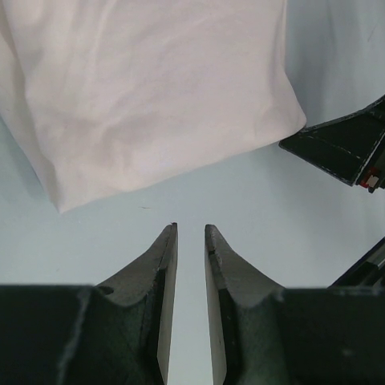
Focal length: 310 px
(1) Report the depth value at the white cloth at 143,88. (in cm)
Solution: 21.2 cm.
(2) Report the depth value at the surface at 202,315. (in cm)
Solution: 34.5 cm.
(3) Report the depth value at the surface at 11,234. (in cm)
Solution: 23.2 cm.
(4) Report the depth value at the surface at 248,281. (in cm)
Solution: 8.2 cm.
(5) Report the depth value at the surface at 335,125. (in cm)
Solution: 28.2 cm.
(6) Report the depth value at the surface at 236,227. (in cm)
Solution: 34.0 cm.
